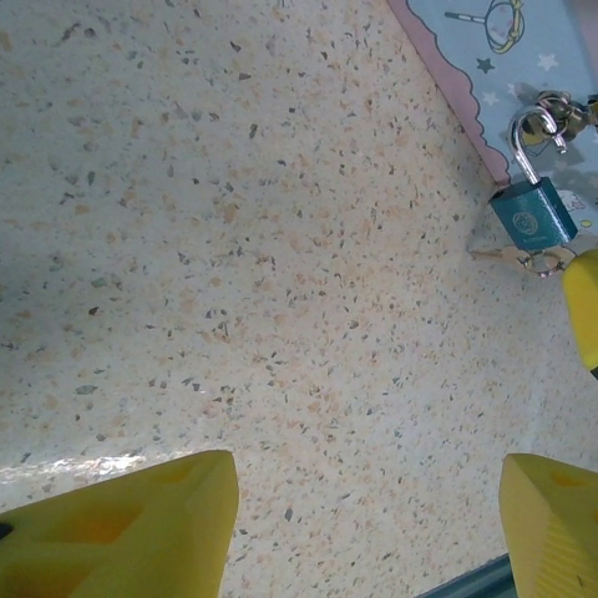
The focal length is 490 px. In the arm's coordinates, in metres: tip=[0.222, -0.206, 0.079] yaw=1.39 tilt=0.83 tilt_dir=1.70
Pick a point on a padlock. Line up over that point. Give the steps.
Padlock: at (533, 217)
Going straight down, the gripper lands at: (197, 376)
Error right in the picture ≈ 0.111 m
Error up in the picture ≈ 0.042 m
Picture right, in the arm's axes = (cos(yaw), sin(yaw)) = (cos(1.39), sin(1.39)) = (0.180, 0.984)
Picture up, in the arm's axes = (-sin(yaw), cos(yaw)) = (-0.984, 0.180)
Move = error right × picture right + error up × picture up = 0.111 × (0.180, 0.984) + 0.042 × (-0.984, 0.180) = (-0.021, 0.117) m
New position = tip + move = (0.222, -0.206) + (-0.021, 0.117) = (0.201, -0.089) m
Length of the move = √((-0.021)² + 0.117²) = 0.119 m
Lined up already (within 0.02 m)? 0.119 ≥ 0.02, so no
